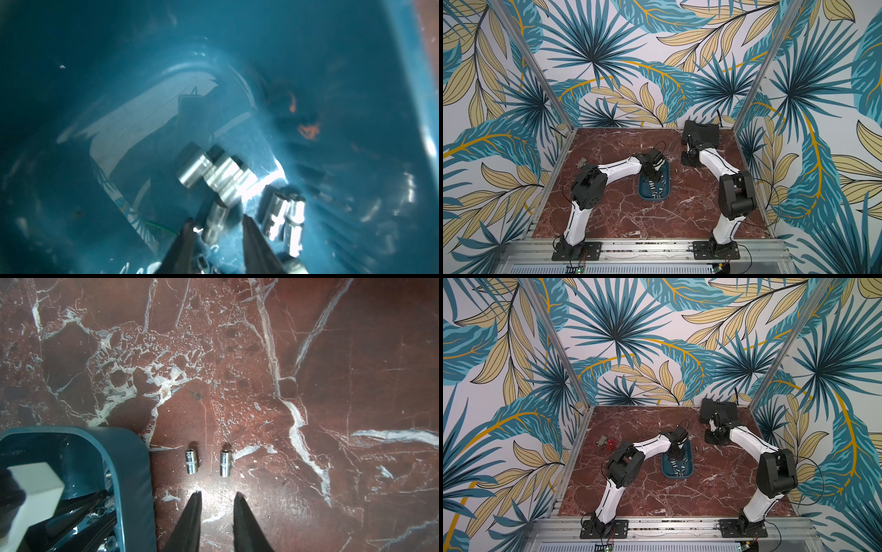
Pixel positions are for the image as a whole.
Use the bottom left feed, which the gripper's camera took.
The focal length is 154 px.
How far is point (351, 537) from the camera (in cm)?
16.0
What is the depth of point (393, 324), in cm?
13.9
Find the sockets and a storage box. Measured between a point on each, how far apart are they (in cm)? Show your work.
Sockets: at (192, 461), depth ≈ 17.8 cm
Storage box: at (133, 467), depth ≈ 15.8 cm
Gap across the image ≈ 5.7 cm
Depth gap = 17.8 - 15.8 = 2.0 cm
Distance = sqrt(gap across the image^2 + depth gap^2) = sqrt(5.7^2 + 2.0^2) = 6.0 cm
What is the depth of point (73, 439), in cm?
21.7
